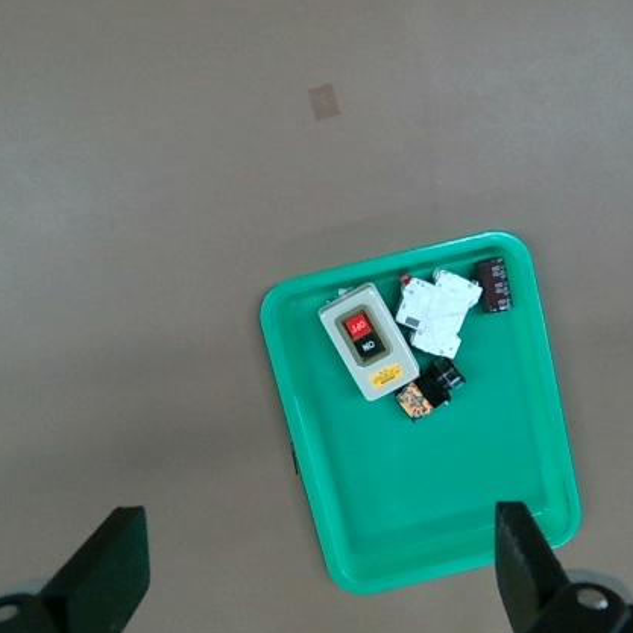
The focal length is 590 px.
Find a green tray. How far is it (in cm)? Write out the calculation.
Position in the image: (372, 529)
Opposite edges: (387, 256), (465, 569)
Size in the image = sqrt((465 - 387)**2 + (569 - 256)**2) = 323 px
Actual size ~ 32.9 cm
Depth = focal length * actual size / size in the image = 590 * 32.9 / 323 = 60.1 cm
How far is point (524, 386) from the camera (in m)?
0.588
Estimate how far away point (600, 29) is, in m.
0.542
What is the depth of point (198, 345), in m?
0.575
